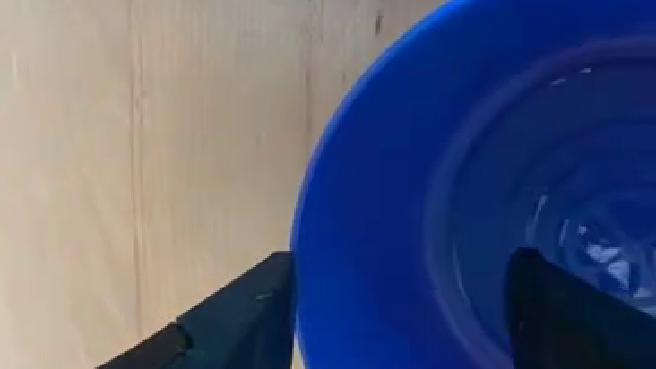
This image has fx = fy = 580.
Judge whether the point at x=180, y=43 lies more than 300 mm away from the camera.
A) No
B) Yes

A)

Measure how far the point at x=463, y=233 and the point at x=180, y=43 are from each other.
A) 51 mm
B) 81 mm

B)

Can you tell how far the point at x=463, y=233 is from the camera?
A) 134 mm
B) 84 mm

A)

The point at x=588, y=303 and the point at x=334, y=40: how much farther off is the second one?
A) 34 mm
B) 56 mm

B)

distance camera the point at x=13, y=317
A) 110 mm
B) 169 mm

B)

